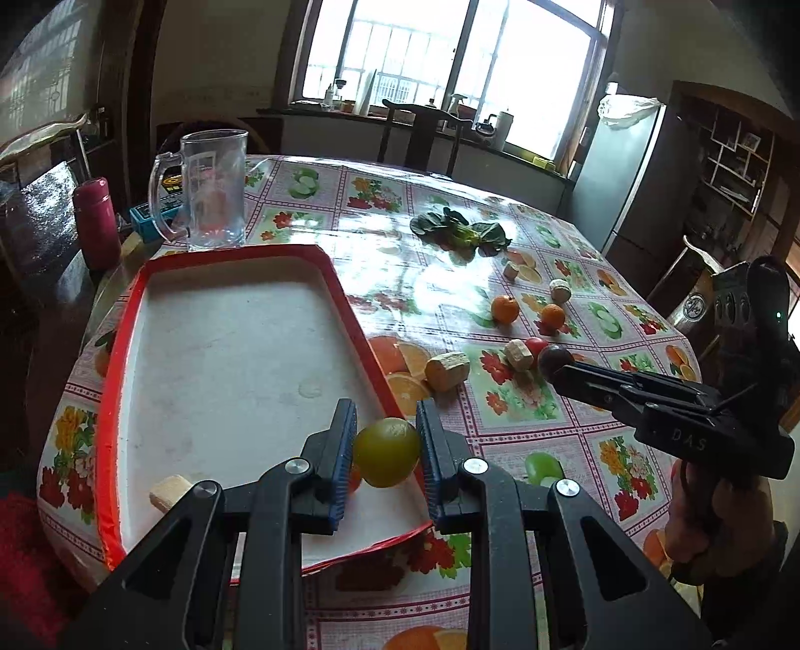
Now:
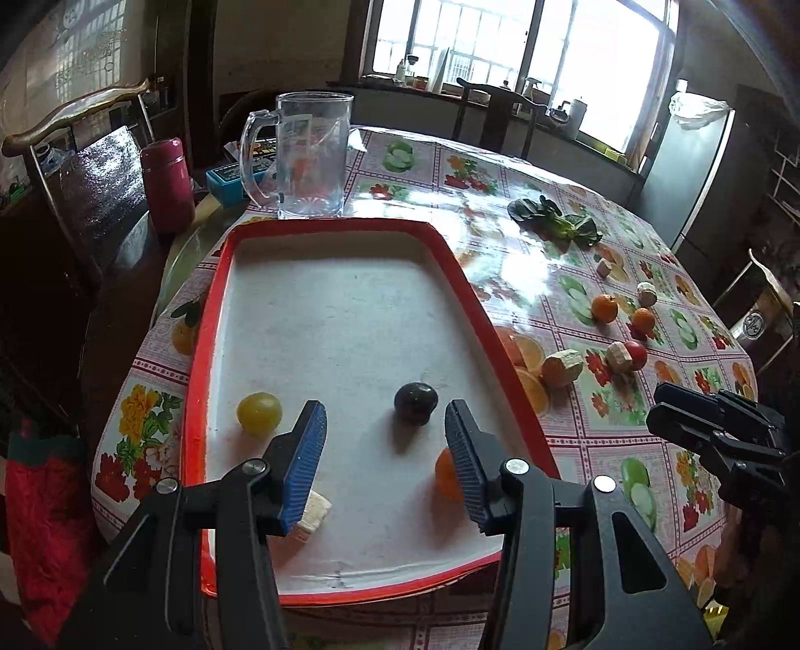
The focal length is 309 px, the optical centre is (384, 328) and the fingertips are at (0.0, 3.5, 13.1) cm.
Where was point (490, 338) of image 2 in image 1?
[363, 347]
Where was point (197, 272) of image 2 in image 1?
[117, 305]
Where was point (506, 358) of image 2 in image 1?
[376, 364]
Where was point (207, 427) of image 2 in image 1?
[118, 437]
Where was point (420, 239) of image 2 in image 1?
[309, 261]
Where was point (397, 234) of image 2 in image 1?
[287, 258]
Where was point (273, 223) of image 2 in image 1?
[182, 256]
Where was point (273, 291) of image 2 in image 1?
[178, 318]
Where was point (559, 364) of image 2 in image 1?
[440, 366]
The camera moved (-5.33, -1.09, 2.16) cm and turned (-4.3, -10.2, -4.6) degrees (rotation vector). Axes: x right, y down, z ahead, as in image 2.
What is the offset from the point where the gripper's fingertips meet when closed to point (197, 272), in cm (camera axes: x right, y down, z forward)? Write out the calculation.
Same point in image 1: (117, 305)
Lens distortion: too large to triangulate
Depth ≈ 26.2 cm
Right of the camera ≈ -18.5 cm
Down from the camera ≈ -5.5 cm
From the fingertips = (right, down, depth) - fingertips = (-18.5, -5.5, 26.2) - (0.0, 3.5, 13.1) = (-18.5, -9.0, 13.1) cm
Would the fingertips close on that exact spot? no
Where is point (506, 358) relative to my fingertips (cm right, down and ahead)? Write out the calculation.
Same point in image 1: (376, 364)
Lens distortion: too large to triangulate
Depth ≈ 20.5 cm
Right of the camera ≈ 8.6 cm
Down from the camera ≈ 2.2 cm
From the fingertips = (right, down, depth) - fingertips = (8.6, 2.2, 20.5) - (0.0, 3.5, 13.1) = (8.6, -1.3, 7.4) cm
Would the fingertips close on that exact spot? no
